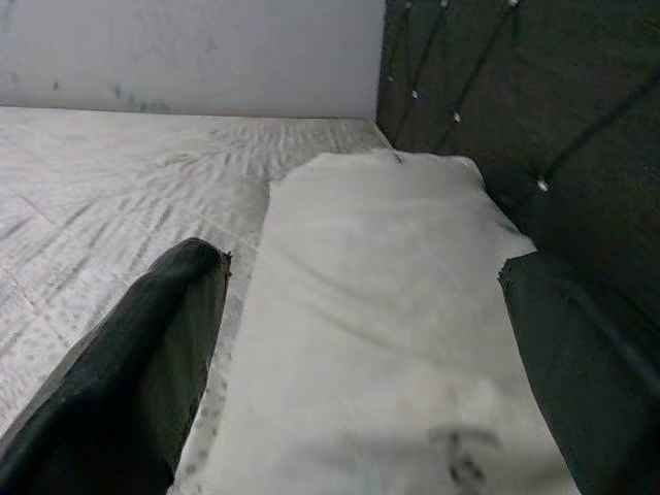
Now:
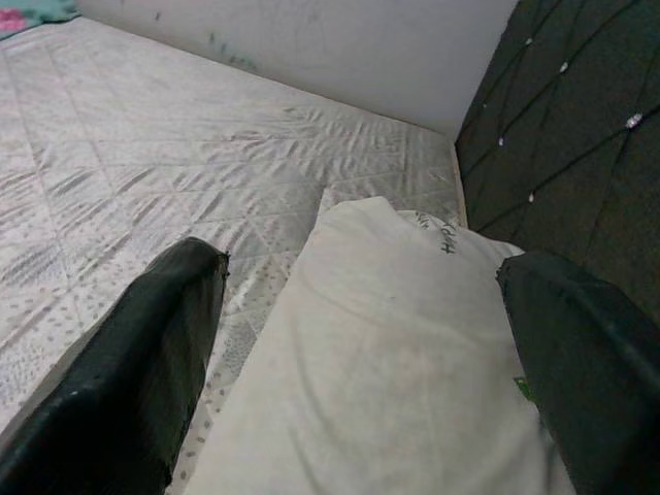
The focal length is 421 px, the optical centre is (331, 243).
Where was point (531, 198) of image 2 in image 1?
[457, 117]
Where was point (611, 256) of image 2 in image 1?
[538, 105]
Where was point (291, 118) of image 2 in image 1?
[217, 137]
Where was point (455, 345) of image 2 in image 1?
[436, 209]
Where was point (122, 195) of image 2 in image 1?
[68, 228]
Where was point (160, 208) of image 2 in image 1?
[112, 229]
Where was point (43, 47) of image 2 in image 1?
out of view
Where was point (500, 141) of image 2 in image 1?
[414, 94]
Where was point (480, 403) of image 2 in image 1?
[475, 239]
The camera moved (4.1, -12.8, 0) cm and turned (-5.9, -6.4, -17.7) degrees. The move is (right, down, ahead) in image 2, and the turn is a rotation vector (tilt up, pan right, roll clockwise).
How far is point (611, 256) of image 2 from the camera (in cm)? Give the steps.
In image 1: (538, 105)
Lens distortion: small
Without the rotation = (538, 105) rotated by (5.9, 6.4, 17.7) degrees = (652, 130)
Shift in y = 130 - 256 = -126 px
Pixels from centre = 130 - 243 = -113 px
Depth = (focal length · move down - pixels from centre · move ahead) / shift = (421 · (-12.8) - (-113) · 0) / (-126) = (-5388.8 - 0) / (-126) = -5388.8 / (-126) = 42.8 cm
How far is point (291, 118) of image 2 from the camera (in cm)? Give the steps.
In image 1: (217, 137)
Lens distortion: small
Without the rotation = (217, 137) rotated by (5.9, 6.4, 17.7) degrees = (307, 69)
Shift in y = 69 - 118 = -49 px
Pixels from centre = 69 - 243 = -174 px
Depth = (focal length · move down - pixels from centre · move ahead) / shift = (421 · (-12.8) - (-174) · 0) / (-49) = (-5388.8 - 0) / (-49) = -5388.8 / (-49) = 110.0 cm
